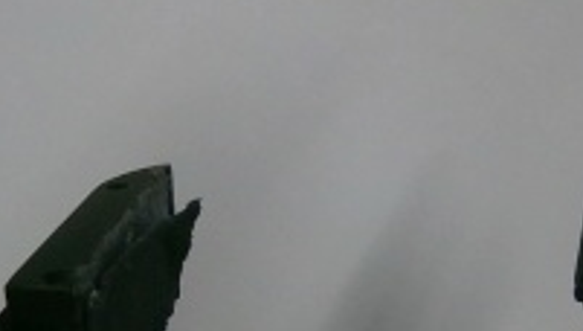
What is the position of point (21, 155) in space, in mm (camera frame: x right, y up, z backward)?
(-83, 3, -199)

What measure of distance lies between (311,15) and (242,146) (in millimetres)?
62

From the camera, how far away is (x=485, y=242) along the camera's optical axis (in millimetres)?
185

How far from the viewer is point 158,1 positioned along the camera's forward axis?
23.3cm

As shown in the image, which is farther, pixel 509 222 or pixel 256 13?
pixel 256 13

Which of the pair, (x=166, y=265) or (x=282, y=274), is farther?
(x=282, y=274)

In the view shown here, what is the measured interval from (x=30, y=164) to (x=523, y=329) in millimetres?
154

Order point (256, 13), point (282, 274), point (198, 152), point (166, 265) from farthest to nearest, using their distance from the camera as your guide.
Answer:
point (256, 13) > point (198, 152) > point (282, 274) > point (166, 265)

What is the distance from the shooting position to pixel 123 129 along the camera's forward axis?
20.4cm

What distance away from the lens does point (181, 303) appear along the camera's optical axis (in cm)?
17.4

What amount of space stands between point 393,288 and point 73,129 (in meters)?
0.111

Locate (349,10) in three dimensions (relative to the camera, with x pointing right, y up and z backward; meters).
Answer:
(0.022, 0.058, -0.233)

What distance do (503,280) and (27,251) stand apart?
136 millimetres

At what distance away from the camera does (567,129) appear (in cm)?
20.7

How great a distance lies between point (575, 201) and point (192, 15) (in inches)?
5.74

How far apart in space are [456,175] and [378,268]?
0.041 meters

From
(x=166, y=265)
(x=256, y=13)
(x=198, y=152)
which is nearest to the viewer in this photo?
(x=166, y=265)

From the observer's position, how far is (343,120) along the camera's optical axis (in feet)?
0.680

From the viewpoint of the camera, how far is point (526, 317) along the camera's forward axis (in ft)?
0.569

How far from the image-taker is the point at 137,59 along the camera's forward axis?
0.219 m

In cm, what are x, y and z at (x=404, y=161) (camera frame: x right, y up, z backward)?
(3.6, 0.1, -20.0)

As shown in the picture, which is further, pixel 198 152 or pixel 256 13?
pixel 256 13

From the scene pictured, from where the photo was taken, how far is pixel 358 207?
191 millimetres
